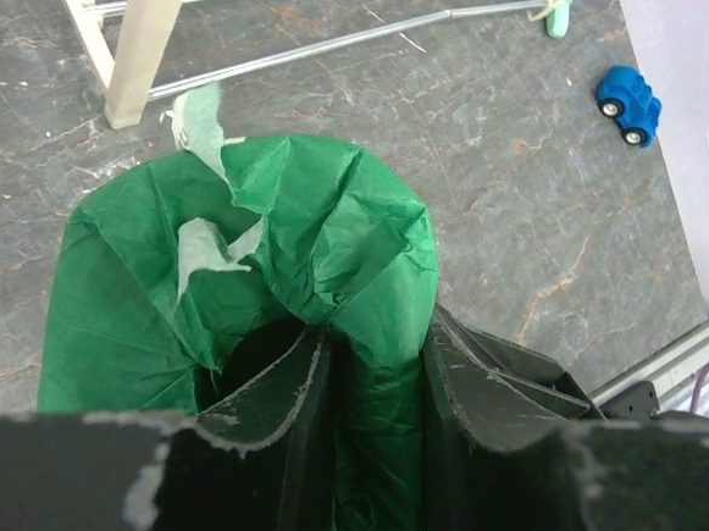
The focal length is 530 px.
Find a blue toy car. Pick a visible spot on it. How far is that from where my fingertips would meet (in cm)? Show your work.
Where the fingertips would meet: at (380, 321), depth ≈ 14.9 cm
Blue toy car: at (629, 104), depth ≈ 60.2 cm
Forward = object depth − fingertip depth = 60.2 − 14.9 = 45.3 cm
Right of the fingertips ≈ 27.7 cm
Down from the fingertips ≈ -19.2 cm
Straight-line distance = √(forward² + right² + down²) = √(45.3² + 27.7² + (-19.2)²) = 56.5 cm
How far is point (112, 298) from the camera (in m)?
0.123
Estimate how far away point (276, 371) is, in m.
0.096
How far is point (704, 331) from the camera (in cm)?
67.4
